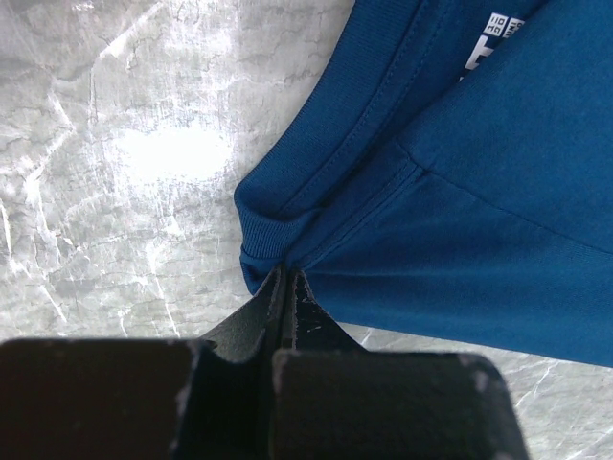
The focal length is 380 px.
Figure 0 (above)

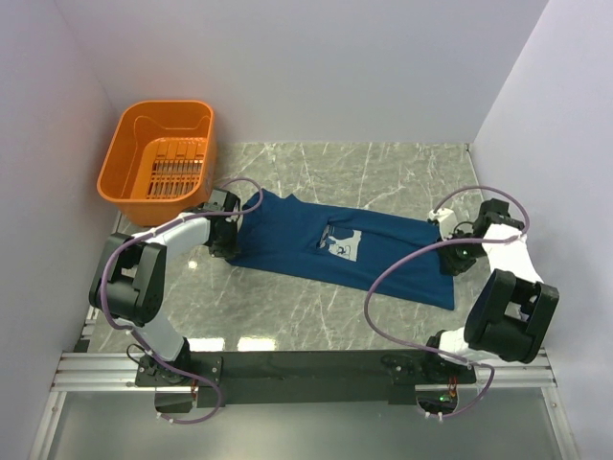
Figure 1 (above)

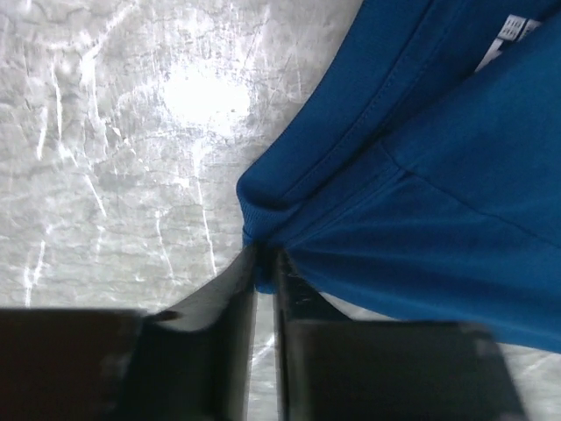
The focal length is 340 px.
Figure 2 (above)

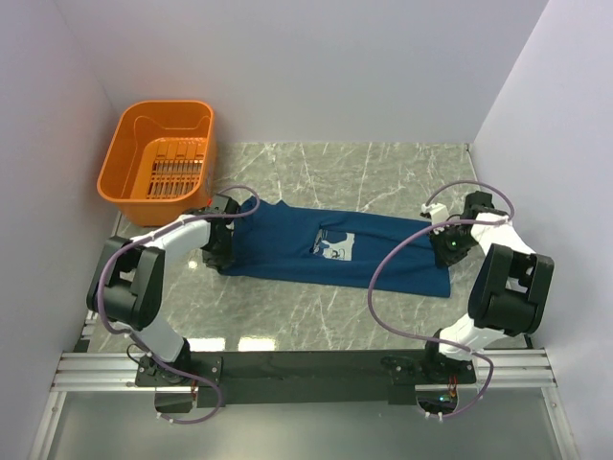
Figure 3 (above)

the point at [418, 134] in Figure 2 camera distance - 11 centimeters.
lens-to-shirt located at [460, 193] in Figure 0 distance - 14 centimeters.
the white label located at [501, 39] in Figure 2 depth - 10 centimeters.
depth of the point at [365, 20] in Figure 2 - 10 centimeters.
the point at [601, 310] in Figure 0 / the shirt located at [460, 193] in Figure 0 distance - 9 centimeters.
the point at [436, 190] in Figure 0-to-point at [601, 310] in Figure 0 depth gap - 3 centimeters.
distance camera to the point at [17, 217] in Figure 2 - 16 centimeters.
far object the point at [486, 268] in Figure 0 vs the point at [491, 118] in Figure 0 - The point at [486, 268] in Figure 0.
